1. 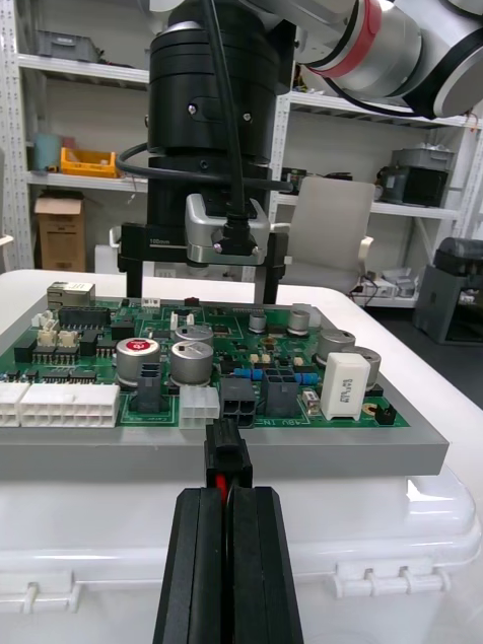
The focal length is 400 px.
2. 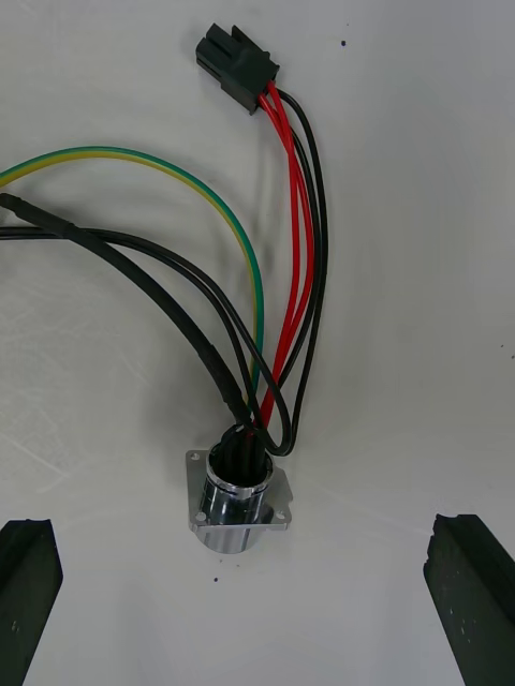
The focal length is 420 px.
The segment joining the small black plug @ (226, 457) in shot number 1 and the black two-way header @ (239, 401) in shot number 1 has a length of 34 mm.
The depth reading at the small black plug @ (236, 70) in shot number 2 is 129 mm.
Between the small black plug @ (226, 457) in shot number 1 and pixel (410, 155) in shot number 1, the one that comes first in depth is the small black plug @ (226, 457) in shot number 1.
